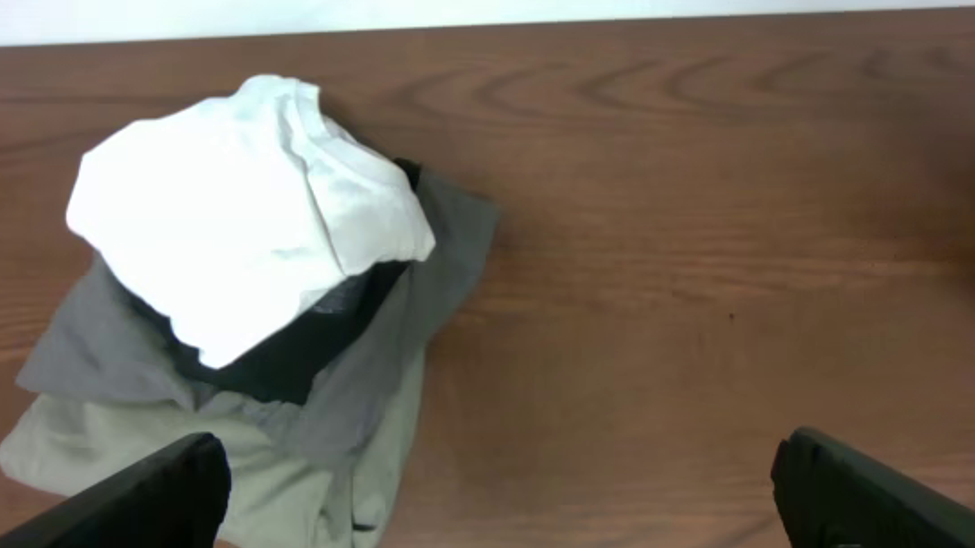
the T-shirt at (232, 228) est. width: 17.8cm.
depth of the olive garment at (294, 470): 40.3cm.
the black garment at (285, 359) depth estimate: 38.5cm.
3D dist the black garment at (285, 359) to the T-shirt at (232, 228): 9.2cm.
